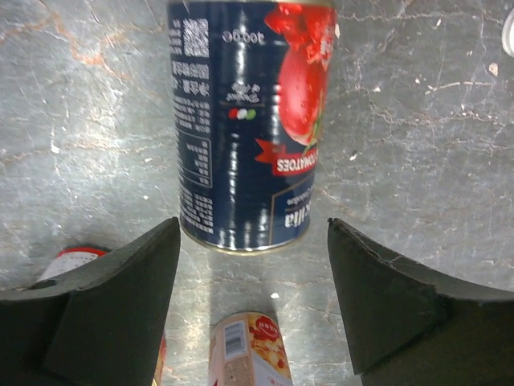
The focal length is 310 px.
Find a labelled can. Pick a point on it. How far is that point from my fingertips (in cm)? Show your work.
Where the fingertips would meet: at (253, 229), depth: about 14.9 cm
Labelled can: at (246, 351), depth: about 23.7 cm
Forward = object depth - fingertip depth = 23.7 - 14.9 = 8.8 cm
Right of the fingertips: about -0.6 cm
Down from the fingertips: about 10.3 cm
Straight-line distance = sqrt(forward^2 + right^2 + down^2) = sqrt(8.8^2 + (-0.6)^2 + 10.3^2) = 13.6 cm
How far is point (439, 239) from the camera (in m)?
0.261
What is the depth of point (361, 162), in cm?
21.9
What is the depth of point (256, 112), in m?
0.116
